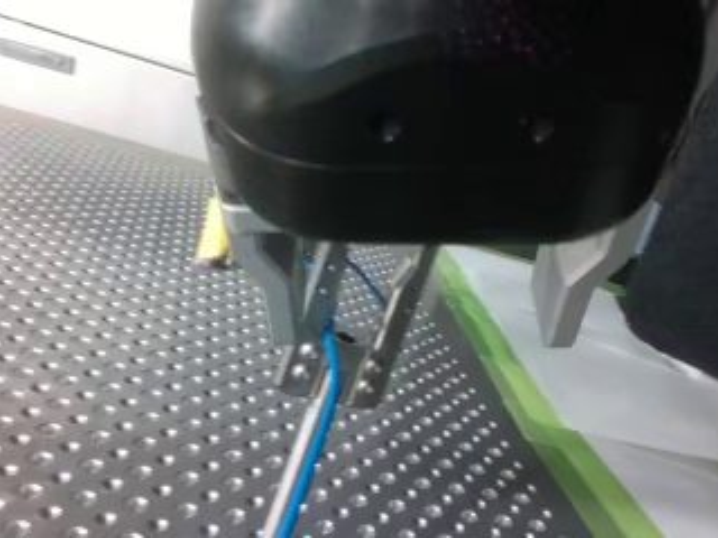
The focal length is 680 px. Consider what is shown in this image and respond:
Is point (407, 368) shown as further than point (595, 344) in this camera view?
No

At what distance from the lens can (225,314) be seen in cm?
45.5

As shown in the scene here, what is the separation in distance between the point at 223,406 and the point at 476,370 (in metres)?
0.215

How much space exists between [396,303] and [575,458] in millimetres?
297

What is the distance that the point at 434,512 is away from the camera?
0.336 m

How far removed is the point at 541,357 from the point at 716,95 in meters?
0.443

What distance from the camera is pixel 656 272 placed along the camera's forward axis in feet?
2.714

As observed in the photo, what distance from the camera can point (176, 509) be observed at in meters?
0.280

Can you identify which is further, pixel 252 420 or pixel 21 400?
pixel 252 420

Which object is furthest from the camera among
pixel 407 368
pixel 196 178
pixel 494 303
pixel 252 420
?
pixel 196 178

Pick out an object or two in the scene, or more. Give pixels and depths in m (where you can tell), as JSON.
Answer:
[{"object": "silvery rod", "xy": [286, 494], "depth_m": 0.209}, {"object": "glossy black housing", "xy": [452, 110]}]

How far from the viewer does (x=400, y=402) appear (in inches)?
16.64

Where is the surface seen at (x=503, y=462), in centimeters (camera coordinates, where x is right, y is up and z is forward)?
(8.5, -11.4, 39.6)

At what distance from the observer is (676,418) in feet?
1.862

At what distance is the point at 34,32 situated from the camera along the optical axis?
1087 millimetres

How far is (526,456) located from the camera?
41.2 centimetres

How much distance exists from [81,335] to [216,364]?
74 millimetres

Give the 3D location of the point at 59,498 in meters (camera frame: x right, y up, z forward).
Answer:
(-0.117, -0.090, 0.266)
